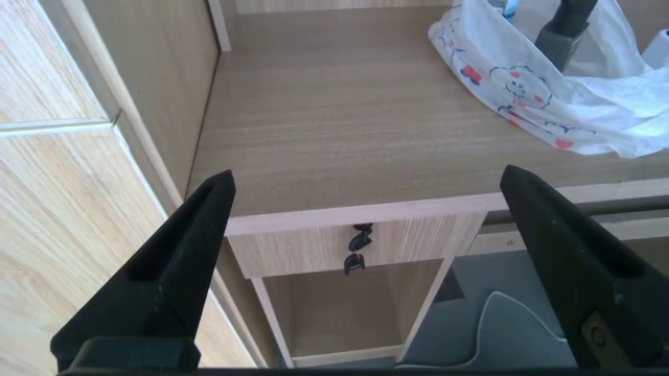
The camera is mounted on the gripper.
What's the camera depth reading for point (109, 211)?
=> 299 mm
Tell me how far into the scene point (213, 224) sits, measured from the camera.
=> 108 mm
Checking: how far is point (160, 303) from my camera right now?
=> 76 mm
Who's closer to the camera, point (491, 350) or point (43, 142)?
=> point (43, 142)
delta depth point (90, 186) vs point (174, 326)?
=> 193 mm
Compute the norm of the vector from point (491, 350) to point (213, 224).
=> 1029 mm
